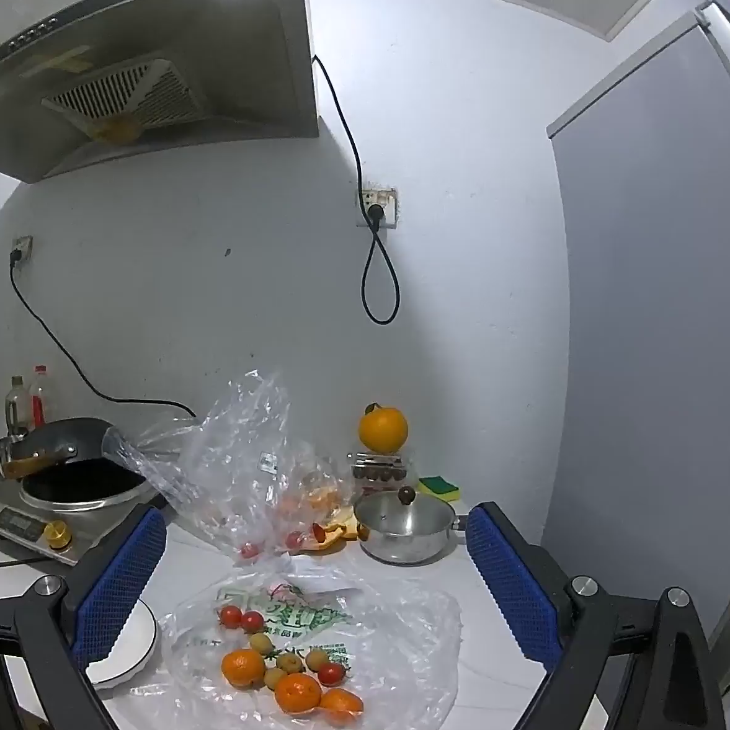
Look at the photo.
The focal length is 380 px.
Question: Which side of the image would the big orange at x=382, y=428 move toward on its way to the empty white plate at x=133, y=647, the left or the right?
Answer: left

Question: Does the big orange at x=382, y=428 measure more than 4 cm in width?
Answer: Yes.

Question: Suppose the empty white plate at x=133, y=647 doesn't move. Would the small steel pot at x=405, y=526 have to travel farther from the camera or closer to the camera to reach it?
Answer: closer

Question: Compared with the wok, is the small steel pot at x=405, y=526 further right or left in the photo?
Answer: right

